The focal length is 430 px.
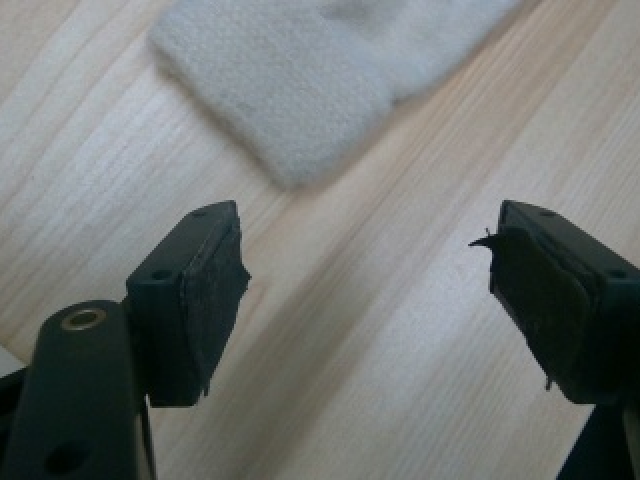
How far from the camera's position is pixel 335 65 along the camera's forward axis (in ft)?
0.50

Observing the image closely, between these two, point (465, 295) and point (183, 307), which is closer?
point (183, 307)

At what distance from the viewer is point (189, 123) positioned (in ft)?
0.51

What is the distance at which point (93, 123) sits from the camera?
0.492ft

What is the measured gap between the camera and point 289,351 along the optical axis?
0.474 feet

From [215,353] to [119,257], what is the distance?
0.240ft

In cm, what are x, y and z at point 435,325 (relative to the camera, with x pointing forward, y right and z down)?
(15.3, 4.1, 3.0)

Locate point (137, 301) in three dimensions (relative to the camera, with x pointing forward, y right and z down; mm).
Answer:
(73, -30, 10)

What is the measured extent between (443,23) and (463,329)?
0.12 m

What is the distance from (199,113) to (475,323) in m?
0.12

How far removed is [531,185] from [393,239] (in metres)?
0.06

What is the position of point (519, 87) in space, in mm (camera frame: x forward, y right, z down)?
(176, 83, -64)

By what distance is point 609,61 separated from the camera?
18.6cm

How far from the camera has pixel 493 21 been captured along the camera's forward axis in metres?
0.18

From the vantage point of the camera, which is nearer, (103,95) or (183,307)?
(183,307)

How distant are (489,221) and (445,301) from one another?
0.04 metres

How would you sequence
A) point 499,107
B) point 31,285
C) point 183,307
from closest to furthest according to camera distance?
point 183,307, point 31,285, point 499,107

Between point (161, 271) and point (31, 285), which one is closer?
point (161, 271)

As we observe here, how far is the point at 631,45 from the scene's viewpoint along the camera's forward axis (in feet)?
0.62

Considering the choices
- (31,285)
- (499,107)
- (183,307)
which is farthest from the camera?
(499,107)

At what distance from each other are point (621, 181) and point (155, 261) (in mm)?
185

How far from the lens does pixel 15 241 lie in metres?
0.14

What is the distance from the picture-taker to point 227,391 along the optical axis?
0.14m
